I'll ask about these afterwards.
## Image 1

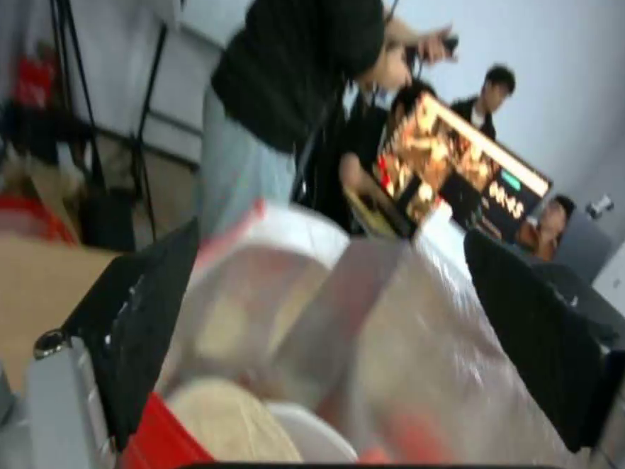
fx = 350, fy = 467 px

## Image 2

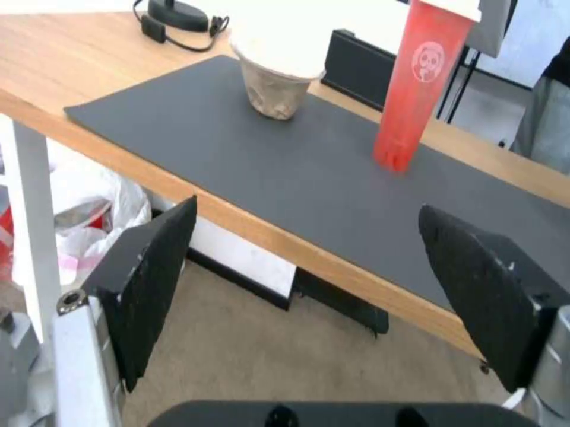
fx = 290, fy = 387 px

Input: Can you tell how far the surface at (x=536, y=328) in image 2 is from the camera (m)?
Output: 0.08 m.
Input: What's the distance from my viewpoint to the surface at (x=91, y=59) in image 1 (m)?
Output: Looks like 2.35 m.
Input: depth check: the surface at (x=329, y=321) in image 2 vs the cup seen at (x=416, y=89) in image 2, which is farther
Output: That would be the surface at (x=329, y=321) in image 2.
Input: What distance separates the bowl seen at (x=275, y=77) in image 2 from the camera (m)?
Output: That's 0.38 m.
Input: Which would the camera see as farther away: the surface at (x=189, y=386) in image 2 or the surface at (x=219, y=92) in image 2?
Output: Farther: the surface at (x=189, y=386) in image 2
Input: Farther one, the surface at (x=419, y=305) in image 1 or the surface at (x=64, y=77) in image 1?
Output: The more distant is the surface at (x=64, y=77) in image 1.
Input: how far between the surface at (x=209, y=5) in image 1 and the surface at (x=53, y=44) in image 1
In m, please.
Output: I get 0.99 m.
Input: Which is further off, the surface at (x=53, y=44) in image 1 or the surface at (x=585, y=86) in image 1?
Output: The surface at (x=585, y=86) in image 1 lies farther out.
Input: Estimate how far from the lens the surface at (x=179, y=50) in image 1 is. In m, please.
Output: I'd say 2.52 m.
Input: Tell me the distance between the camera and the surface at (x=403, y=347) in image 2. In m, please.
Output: It's 1.29 m away.
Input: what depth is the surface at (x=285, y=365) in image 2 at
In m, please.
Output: Roughly 1.08 m.
